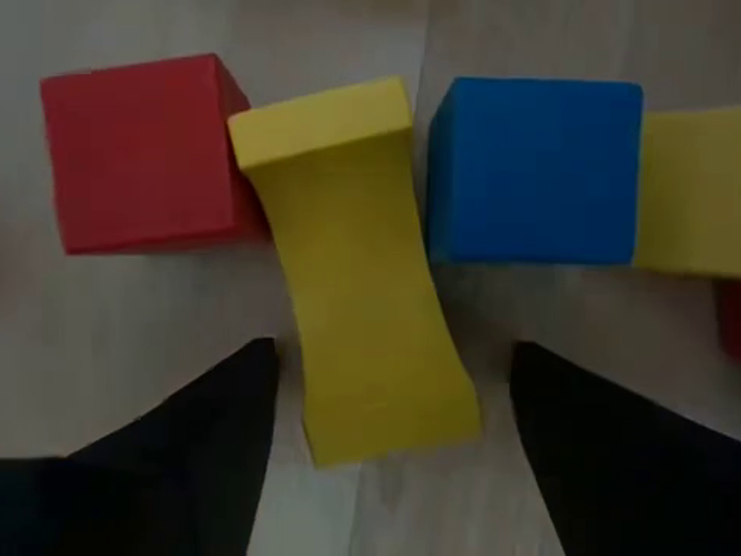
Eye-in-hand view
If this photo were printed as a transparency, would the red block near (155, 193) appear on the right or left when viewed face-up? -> left
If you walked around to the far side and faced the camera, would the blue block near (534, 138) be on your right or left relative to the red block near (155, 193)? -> left
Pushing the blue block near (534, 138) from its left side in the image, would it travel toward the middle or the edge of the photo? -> the edge
